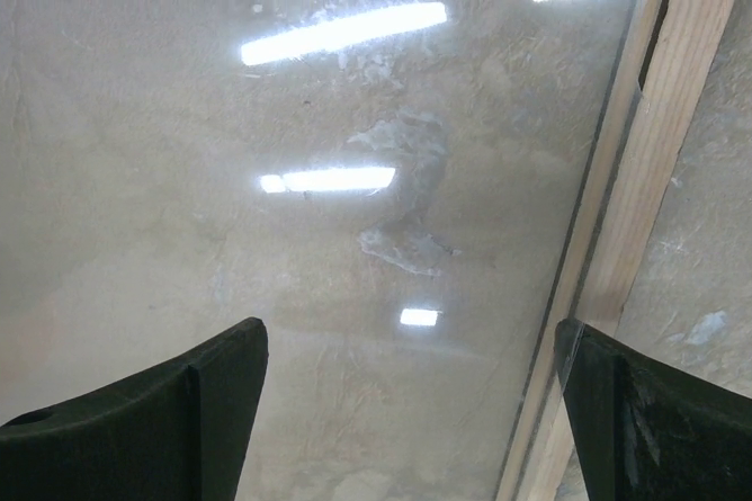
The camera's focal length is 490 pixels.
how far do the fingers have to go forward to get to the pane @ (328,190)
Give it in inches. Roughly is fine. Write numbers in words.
two inches
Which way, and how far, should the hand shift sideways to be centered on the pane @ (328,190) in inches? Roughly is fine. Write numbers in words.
one inch to the left
